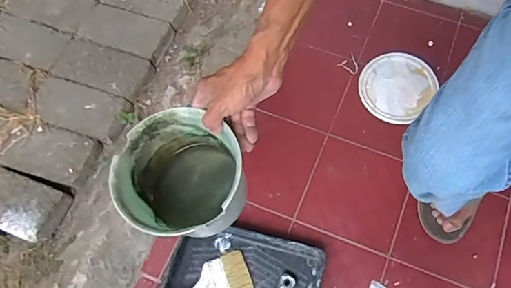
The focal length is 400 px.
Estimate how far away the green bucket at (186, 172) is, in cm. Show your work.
Edges: (108, 178), (246, 179)
Physical span ≈ 16.7 cm
Span in pixels = sqrt((246 - 108)^2 + (179 - 178)^2) = 138 px
Distance = focal length * physical span / span in pixels = 400 * 16.7 / 138 = 48.4 cm
